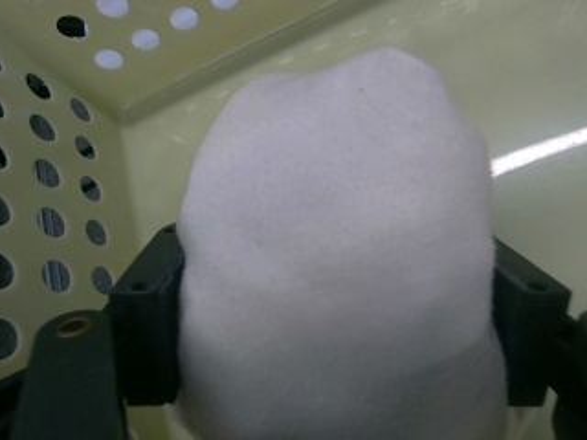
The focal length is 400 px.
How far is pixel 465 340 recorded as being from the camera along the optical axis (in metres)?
0.068

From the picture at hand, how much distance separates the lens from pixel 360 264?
6.5 centimetres

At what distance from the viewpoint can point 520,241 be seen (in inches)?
4.10

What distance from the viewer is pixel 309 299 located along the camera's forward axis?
6.7cm

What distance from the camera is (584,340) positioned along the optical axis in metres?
0.060

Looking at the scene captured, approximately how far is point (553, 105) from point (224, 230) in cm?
9.6

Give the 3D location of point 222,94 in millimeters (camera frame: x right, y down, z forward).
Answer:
(-25, -44, 140)

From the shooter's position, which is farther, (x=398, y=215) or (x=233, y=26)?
(x=233, y=26)

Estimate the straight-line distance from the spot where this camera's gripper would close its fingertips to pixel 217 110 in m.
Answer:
0.063

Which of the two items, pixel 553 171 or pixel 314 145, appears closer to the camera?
pixel 314 145

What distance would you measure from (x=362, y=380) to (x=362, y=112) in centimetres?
4.7

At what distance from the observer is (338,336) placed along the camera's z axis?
0.218ft

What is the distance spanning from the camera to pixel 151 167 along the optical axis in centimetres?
14.3

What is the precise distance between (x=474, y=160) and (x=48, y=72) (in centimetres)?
12.7

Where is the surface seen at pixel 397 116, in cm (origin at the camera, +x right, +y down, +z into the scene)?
(1.8, -1.8, 7.1)

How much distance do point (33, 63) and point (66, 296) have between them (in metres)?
0.073

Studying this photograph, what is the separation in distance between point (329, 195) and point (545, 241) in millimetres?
68

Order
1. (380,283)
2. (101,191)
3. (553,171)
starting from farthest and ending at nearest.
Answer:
(101,191) → (553,171) → (380,283)

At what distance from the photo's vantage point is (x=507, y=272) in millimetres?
72

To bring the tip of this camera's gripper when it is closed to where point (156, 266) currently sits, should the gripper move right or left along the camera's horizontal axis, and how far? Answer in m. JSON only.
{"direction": "left", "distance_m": 0.033}

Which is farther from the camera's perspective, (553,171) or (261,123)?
(553,171)

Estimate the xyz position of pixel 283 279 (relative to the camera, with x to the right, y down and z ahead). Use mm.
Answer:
(-2, 10, 68)

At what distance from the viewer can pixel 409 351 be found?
0.067 m

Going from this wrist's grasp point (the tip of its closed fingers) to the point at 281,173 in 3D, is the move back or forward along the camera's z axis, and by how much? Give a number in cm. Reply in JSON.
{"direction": "back", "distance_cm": 4.3}

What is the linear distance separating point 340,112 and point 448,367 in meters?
0.049

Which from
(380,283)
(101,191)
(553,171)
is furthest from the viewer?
(101,191)

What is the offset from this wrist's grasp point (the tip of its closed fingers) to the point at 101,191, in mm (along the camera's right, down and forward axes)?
(-70, -17, 14)
